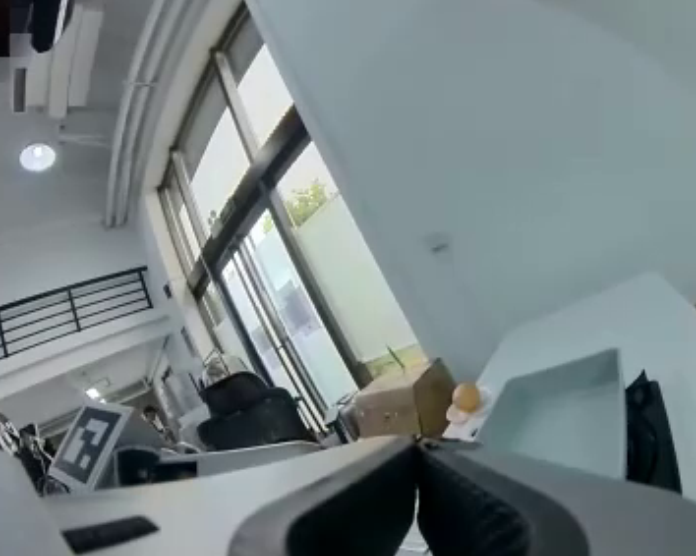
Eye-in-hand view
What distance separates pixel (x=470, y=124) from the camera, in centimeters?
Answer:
It's 115.8 centimeters away.
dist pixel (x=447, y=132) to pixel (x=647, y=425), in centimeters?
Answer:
Approximately 135.1 centimeters.
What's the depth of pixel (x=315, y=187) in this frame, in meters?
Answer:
2.370 meters or so.
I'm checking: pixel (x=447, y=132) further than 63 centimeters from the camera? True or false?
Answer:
True.
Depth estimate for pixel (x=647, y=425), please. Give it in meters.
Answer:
That's 0.189 meters.
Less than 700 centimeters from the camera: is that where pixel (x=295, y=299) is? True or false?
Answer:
True.
